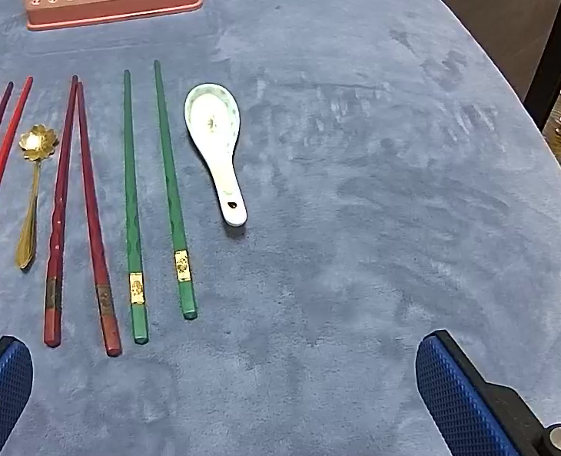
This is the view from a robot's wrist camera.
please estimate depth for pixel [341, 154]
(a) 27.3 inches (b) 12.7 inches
(b)

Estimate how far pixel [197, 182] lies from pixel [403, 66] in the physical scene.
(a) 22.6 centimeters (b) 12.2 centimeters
(a)

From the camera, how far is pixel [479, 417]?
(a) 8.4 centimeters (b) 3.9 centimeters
(a)

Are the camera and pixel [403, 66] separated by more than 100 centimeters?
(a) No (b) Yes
(a)

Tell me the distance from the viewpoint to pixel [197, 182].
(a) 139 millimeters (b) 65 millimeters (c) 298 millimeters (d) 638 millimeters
(c)

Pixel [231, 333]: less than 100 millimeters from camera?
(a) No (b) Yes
(a)

